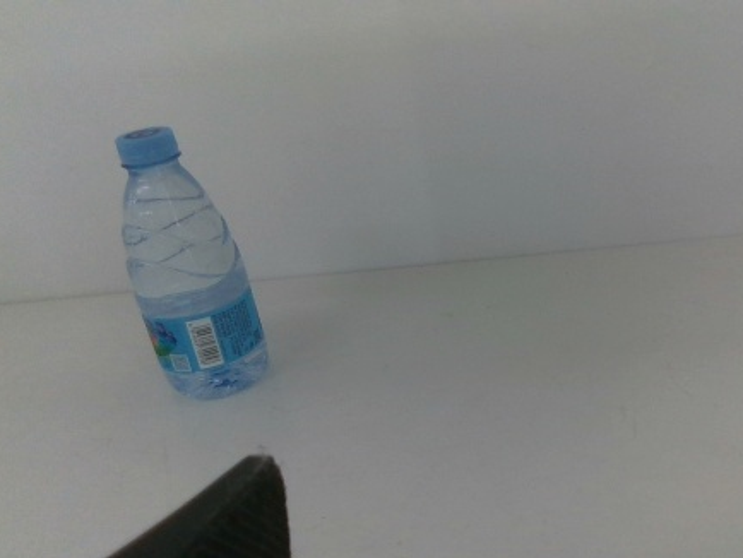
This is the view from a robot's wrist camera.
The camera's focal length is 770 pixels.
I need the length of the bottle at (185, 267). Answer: About 16.8 centimetres
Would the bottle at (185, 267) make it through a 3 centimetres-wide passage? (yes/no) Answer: No
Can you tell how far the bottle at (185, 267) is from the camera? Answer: About 45.9 centimetres
